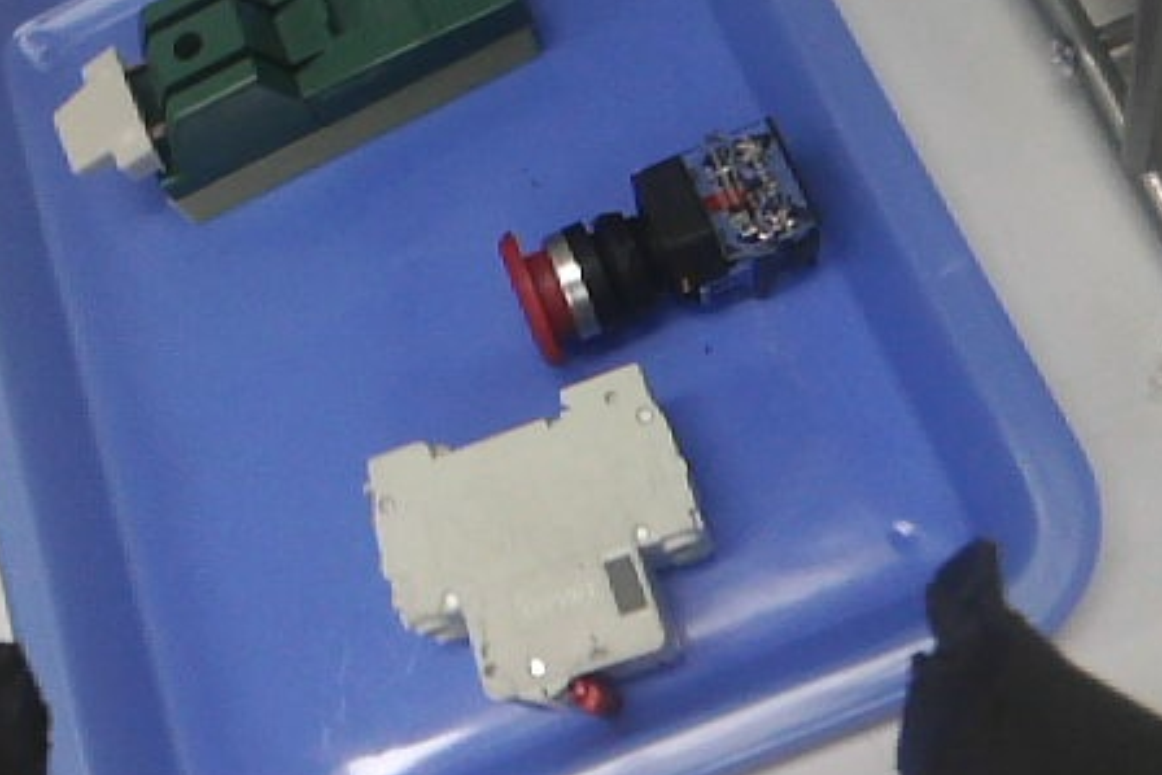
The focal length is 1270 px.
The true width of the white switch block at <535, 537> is 8 centimeters.
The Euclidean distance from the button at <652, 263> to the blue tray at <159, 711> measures 18 centimeters.
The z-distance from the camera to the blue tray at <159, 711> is 35 centimeters.
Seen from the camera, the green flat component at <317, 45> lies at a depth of 37 centimeters.
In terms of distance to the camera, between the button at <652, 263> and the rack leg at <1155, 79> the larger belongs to the button.
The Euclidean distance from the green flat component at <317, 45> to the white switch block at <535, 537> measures 16 centimeters.
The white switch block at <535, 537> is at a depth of 30 centimeters.
